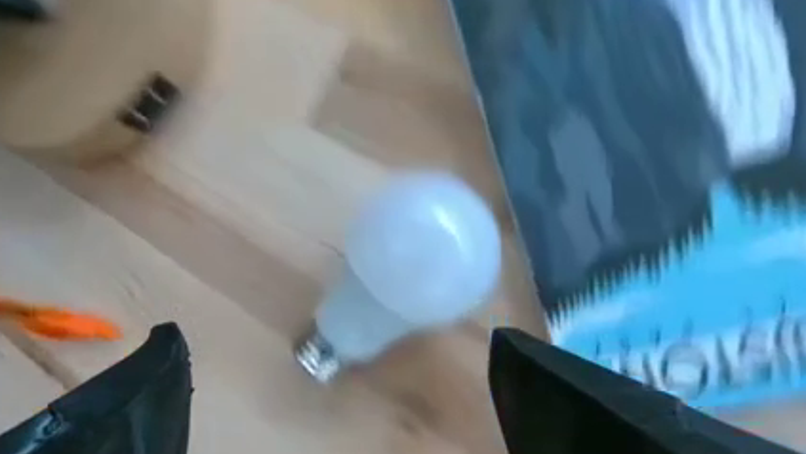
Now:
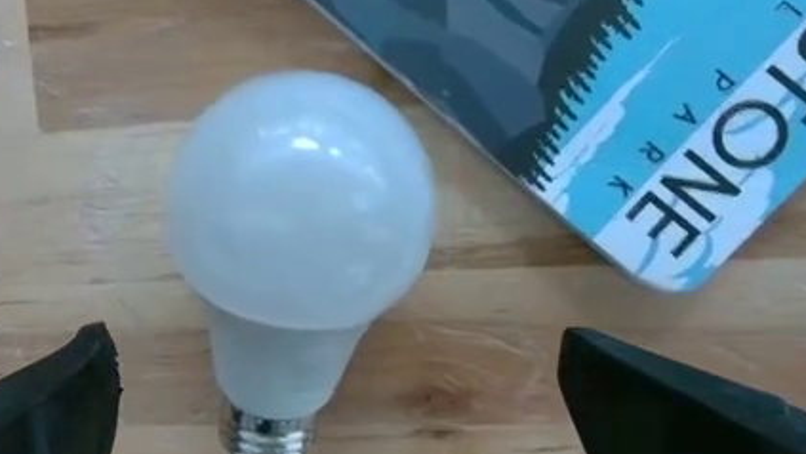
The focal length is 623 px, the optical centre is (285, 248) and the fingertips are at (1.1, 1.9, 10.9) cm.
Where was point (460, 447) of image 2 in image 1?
[415, 441]
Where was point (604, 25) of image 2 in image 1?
[641, 257]
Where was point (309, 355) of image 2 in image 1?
[376, 324]
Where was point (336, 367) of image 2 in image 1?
[385, 341]
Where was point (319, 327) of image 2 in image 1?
[391, 306]
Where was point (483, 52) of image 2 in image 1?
[564, 232]
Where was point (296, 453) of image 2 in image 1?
[327, 376]
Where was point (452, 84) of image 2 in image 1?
[538, 238]
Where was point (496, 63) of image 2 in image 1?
[569, 243]
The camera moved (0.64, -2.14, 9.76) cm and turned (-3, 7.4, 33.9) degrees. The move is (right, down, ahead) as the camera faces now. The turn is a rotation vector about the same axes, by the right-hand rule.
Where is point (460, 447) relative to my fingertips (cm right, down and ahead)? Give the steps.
Match in image 1: (415, 441)
Lens distortion: small
With the camera's turn undone = (415, 441) rotated by (3, -7.4, -33.9) degrees = (409, 325)
Parallax in y = 325 − 447 = -122 px
Pixels from centre = 325 − 248 = 77 px
Depth = (focal length × move down − pixels from centre × move ahead) / parallax = (623 × (-2.14) − 77 × 9.76) / (-122) = (-1333.22 − 751.52) / (-122) = -2084.74 / (-122) = 17.1 cm
Right of the camera = (x − centre x) × depth / focal length = (460 − 285) × 17.1 / 623 = 4.8 cm
Down from the camera = (y − centre y) × depth / focal length = (447 − 248) × 17.1 / 623 = 5.5 cm
From the fingertips = (right, down, depth) − fingertips = (4.8, 5.5, 17.1) − (1.1, 1.9, 10.9) = (3.7, 3.6, 6.2) cm
Between the fingers? no
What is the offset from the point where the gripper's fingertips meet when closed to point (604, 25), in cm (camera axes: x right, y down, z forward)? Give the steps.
Match in image 1: (641, 257)
Lens distortion: small
With the camera's turn undone = (641, 257) rotated by (3, -7.4, -33.9) degrees = (487, 59)
Parallax in x = 487 − 604 = -117 px
Pixels from centre = 487 − 285 = 202 px
Depth = (focal length × move right − pixels from centre × move ahead) / parallax = (623 × 0.64 − 202 × 9.76) / (-117) = (398.72 − 1971.52) / (-117) = -1572.8 / (-117) = 13.4 cm
Right of the camera = (x − centre x) × depth / focal length = (604 − 285) × 13.4 / 623 = 6.9 cm
Down from the camera = (y − centre y) × depth / focal length = (25 − 248) × 13.4 / 623 = -4.8 cm
From the fingertips = (right, down, depth) − fingertips = (6.9, -4.8, 13.4) − (1.1, 1.9, 10.9) = (5.8, -6.7, 2.5) cm
Between the fingers? no
